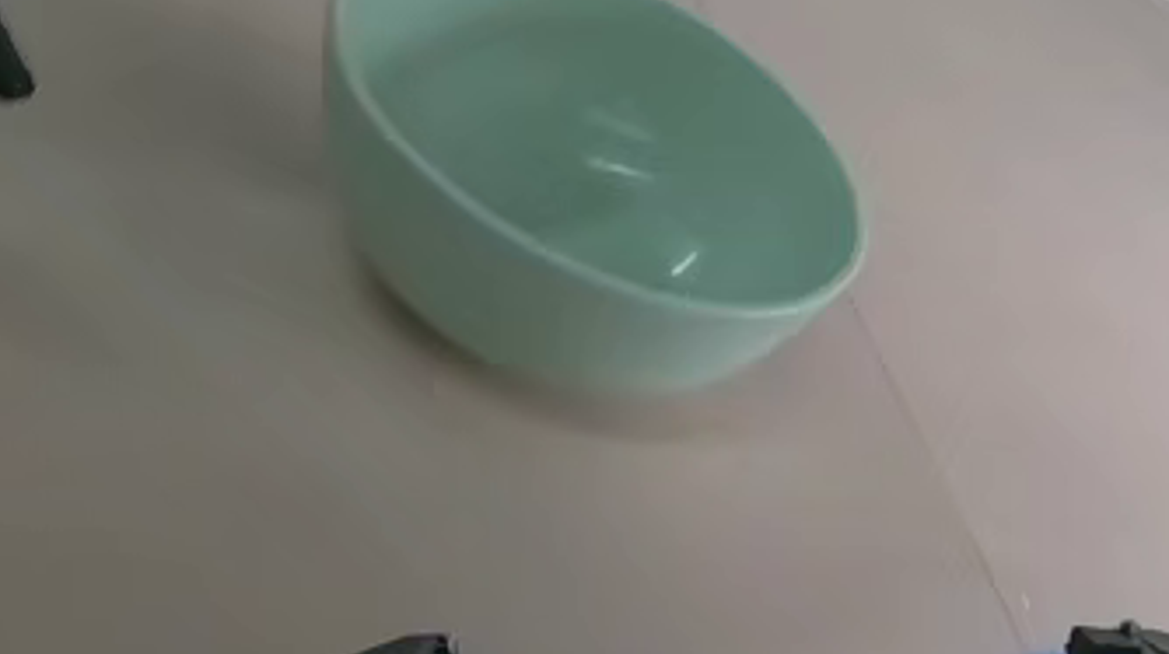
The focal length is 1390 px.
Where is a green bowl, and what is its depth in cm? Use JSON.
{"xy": [586, 166], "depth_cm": 36.5}
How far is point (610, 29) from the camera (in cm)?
35.4
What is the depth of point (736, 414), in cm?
35.2
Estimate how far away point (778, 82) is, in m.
0.348
